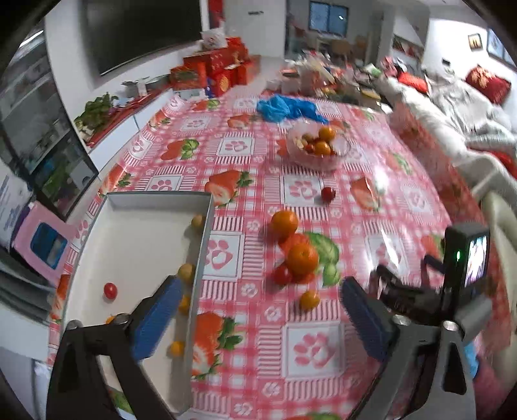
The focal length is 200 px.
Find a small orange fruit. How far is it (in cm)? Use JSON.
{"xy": [302, 260], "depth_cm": 22.6}
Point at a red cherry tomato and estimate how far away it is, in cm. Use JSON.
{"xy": [282, 276], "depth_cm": 22.7}
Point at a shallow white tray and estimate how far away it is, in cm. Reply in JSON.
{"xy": [141, 238], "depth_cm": 27.1}
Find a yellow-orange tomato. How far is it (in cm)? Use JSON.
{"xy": [309, 299], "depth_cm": 20.9}
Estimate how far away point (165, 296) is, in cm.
8.7
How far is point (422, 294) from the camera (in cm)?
16.6
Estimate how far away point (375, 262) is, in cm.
25.1
